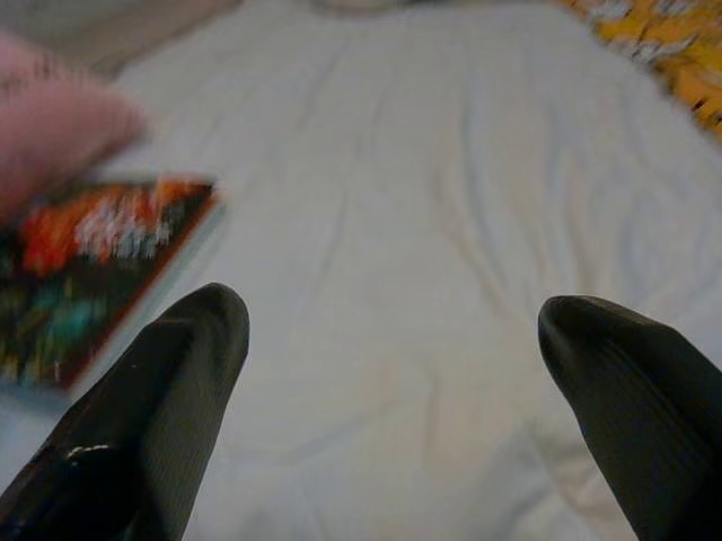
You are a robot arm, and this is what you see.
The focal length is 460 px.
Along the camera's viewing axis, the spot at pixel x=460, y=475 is 0.22 meters out.
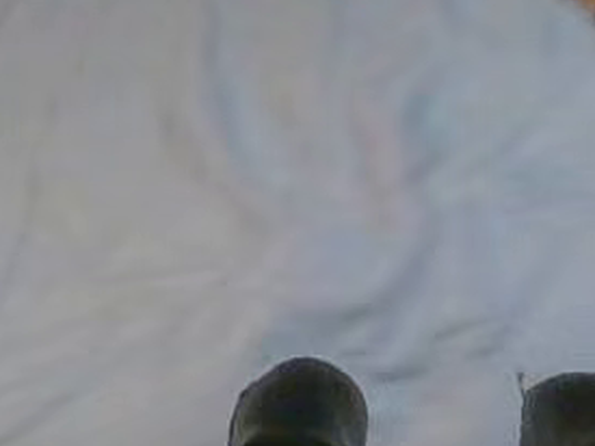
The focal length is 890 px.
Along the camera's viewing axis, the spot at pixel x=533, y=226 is 0.38 meters out.
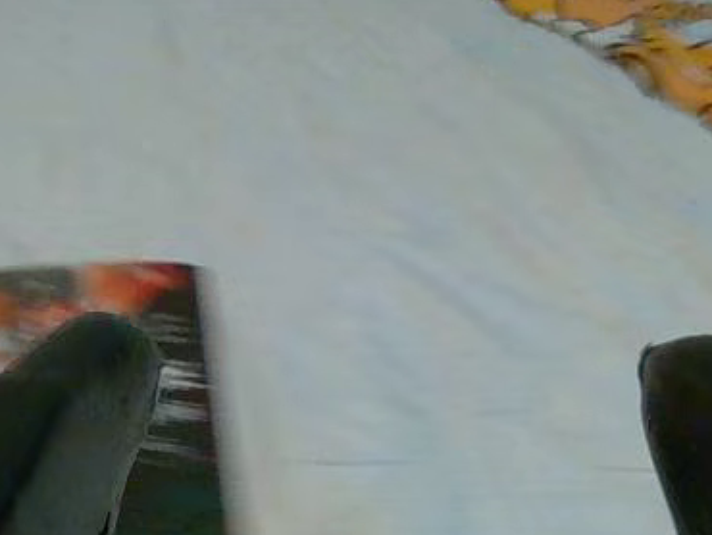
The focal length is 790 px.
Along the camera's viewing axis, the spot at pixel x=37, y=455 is 0.07 meters out.
